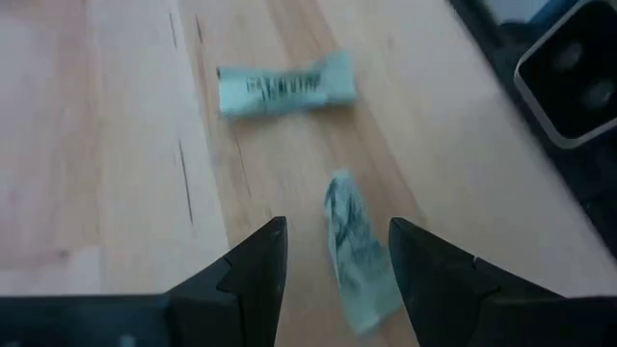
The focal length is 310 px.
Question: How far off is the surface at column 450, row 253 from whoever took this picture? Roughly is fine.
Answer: Estimated at 8 cm.

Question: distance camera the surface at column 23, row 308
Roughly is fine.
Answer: Around 3 cm.

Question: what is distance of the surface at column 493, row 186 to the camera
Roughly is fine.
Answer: Roughly 13 cm from the viewpoint.

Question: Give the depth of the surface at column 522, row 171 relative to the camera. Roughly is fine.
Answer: Roughly 13 cm from the viewpoint.

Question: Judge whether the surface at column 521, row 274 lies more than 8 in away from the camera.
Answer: Nope

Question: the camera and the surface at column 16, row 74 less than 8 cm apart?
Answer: Nope

